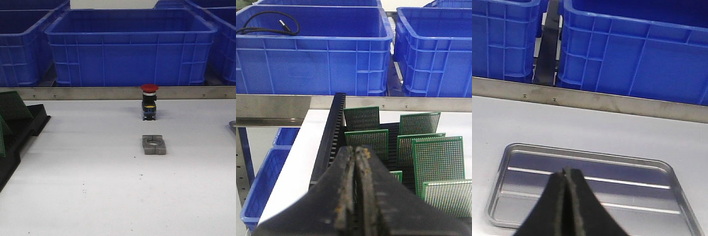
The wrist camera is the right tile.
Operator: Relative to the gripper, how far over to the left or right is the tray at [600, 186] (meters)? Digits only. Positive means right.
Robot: +0.046
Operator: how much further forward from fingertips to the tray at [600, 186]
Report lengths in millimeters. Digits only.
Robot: 238
